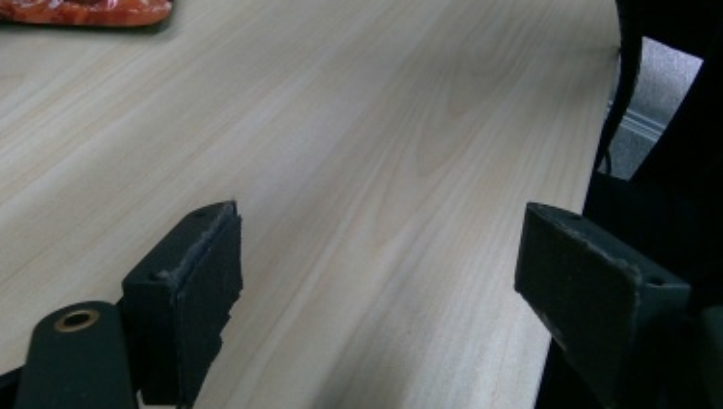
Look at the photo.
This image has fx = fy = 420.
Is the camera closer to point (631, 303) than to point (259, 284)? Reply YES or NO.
YES

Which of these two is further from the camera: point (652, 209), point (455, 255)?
point (652, 209)

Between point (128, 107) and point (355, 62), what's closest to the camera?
point (128, 107)

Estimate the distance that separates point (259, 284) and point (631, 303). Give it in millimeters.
approx. 107 mm

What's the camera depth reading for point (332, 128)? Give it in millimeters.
approx. 186 mm

